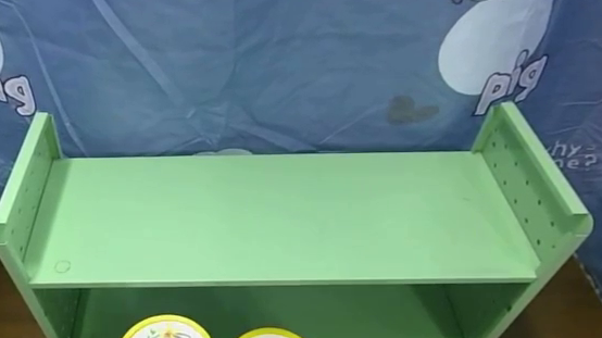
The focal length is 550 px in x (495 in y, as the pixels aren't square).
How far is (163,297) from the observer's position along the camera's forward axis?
727 millimetres

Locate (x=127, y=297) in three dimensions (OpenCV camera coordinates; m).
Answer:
(-0.238, 0.196, 0.711)

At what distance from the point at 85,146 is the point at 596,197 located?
70.6 cm

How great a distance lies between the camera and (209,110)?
2.021ft

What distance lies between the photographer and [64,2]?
52.4 cm

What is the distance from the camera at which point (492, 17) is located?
583 mm

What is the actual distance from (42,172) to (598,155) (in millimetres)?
712

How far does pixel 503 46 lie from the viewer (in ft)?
2.054

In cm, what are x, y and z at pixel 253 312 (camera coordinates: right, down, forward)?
(-6.4, 21.7, 73.0)

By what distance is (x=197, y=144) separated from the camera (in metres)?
0.658

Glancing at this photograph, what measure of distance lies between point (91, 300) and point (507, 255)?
1.663ft

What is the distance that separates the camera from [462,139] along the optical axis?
28.32 inches

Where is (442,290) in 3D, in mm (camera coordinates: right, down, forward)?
(190, 186, 780)

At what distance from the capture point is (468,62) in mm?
621

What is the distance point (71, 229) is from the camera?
530mm
